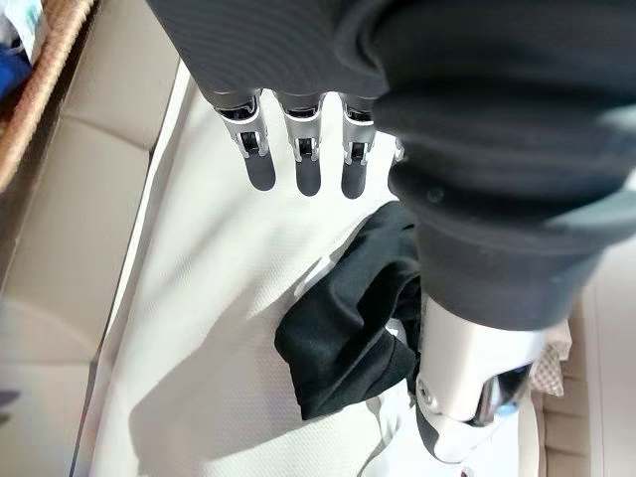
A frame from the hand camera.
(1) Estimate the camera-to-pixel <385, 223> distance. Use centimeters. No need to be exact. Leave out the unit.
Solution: 30
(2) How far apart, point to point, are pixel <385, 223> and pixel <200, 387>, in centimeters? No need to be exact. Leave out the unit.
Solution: 22
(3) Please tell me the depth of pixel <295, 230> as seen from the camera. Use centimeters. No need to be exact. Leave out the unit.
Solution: 30
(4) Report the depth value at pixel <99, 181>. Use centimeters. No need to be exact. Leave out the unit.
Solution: 31
